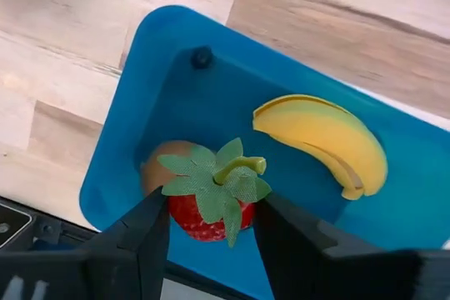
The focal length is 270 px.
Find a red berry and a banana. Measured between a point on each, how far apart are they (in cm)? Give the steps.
Red berry: pixel (208, 232), depth ≈ 9.3 cm
Banana: pixel (308, 123), depth ≈ 16.0 cm
Gap across the image ≈ 7.8 cm
Depth gap = 16.0 − 9.3 = 6.7 cm
Total distance = √(gap across the image² + depth gap²) = √(7.8² + 6.7²) = 10.3 cm
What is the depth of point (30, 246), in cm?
22.5
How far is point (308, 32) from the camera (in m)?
0.177
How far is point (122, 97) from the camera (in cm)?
14.0
